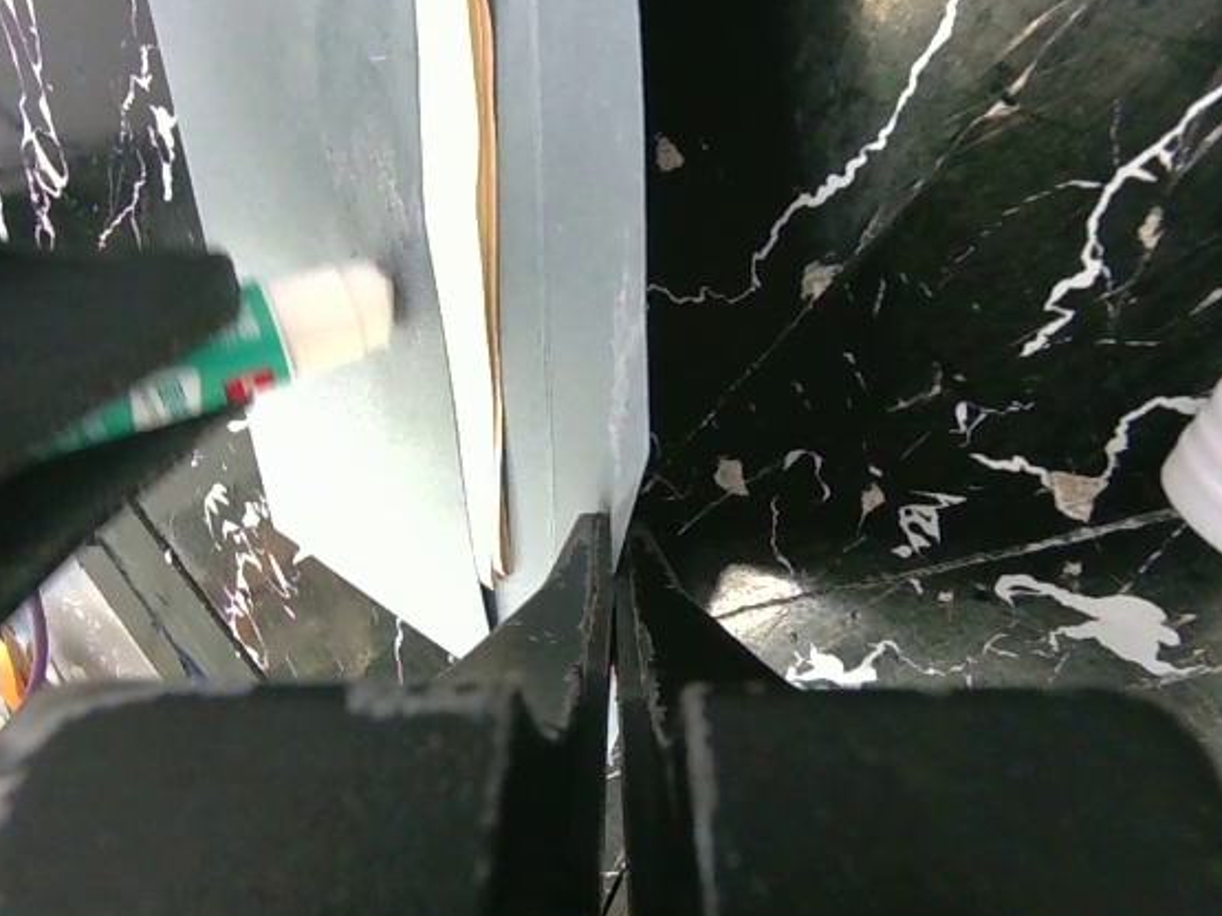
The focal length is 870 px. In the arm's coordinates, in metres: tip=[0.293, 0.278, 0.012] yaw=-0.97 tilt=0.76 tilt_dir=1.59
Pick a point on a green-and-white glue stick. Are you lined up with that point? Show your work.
Green-and-white glue stick: pixel (302, 324)
Going straight down, the gripper lands at: (630, 522)
Error right in the picture ≈ -0.053 m
Error up in the picture ≈ 0.033 m
Picture right, in the arm's axes = (cos(yaw), sin(yaw)) = (cos(-0.97), sin(-0.97)) = (0.565, -0.825)
Picture up, in the arm's axes = (-sin(yaw), cos(yaw)) = (0.825, 0.565)
Move = error right × picture right + error up × picture up = -0.053 × (0.565, -0.825) + 0.033 × (0.825, 0.565) = (-0.003, 0.062) m
Target = tip + move = (0.293, 0.278) + (-0.003, 0.062) = (0.290, 0.340) m
Length of the move = √((-0.003)² + 0.062²) = 0.062 m
Lined up (within 0.02 m)? 0.062 ≥ 0.02, so no
